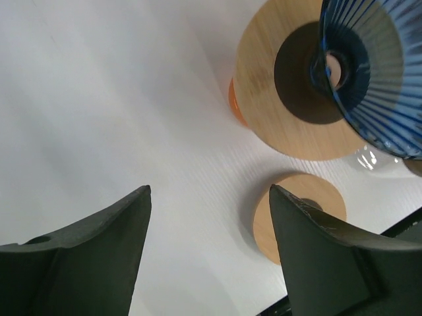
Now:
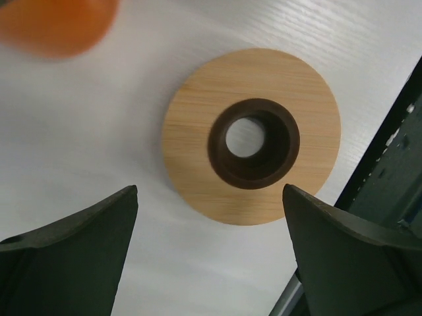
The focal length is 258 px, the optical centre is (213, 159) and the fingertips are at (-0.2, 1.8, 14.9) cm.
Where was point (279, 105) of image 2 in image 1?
[319, 205]
